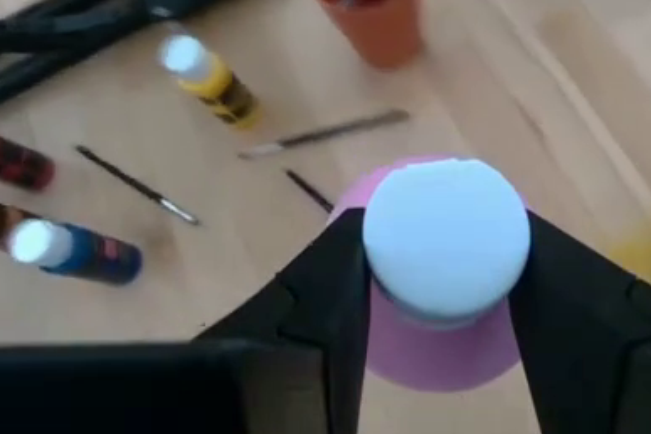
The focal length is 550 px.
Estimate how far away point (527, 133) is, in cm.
41.3
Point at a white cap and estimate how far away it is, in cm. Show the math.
Location: (448, 236)
Edges: (364, 242), (529, 242)
Apparent size = 529 - 364 = 165 px
Actual size: about 2.7 cm
Depth = focal length * actual size / apparent size = 550 * 2.7 / 165 = 9.0 cm
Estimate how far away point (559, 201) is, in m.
0.391
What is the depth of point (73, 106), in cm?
48.8
